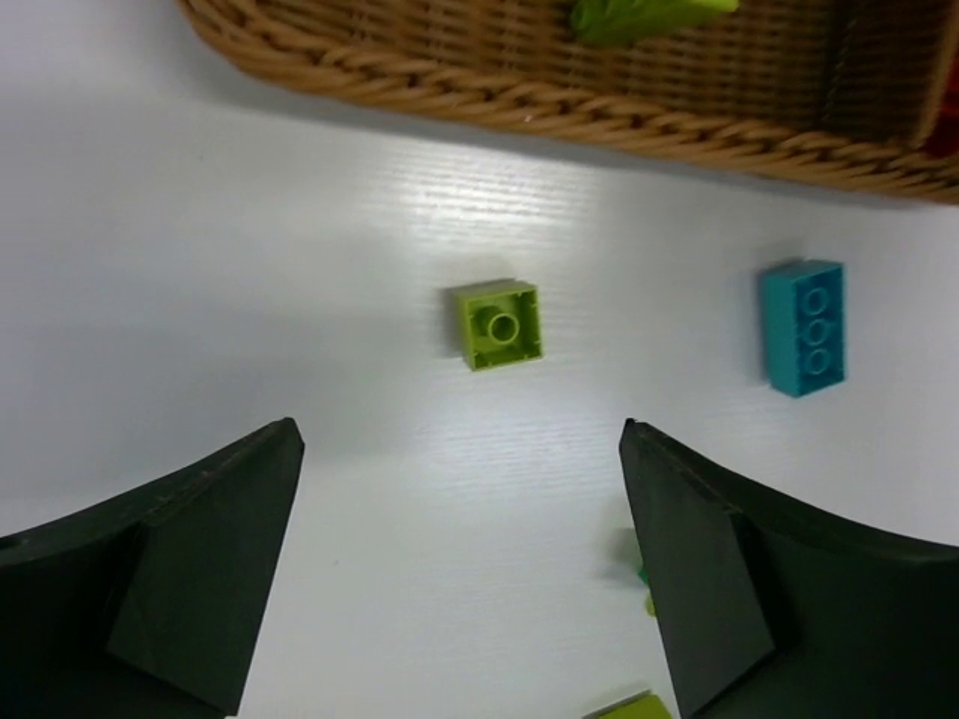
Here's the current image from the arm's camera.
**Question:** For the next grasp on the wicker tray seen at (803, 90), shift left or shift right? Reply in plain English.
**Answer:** Right for the wicker tray.

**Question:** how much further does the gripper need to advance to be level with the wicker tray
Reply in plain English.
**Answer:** 18.5 centimetres or so.

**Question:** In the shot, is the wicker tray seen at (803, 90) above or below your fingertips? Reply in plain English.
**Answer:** The wicker tray seen at (803, 90) appears above the fingertips in the shot.

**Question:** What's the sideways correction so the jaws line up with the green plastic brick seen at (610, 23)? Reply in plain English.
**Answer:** Looks like 5.3 centimetres right.

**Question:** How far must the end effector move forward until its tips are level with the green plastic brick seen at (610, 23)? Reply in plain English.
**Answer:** Around 14.4 centimetres forward.

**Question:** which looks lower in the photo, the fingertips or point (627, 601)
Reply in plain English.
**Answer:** In the photo, point (627, 601) appears lower than the fingertips.

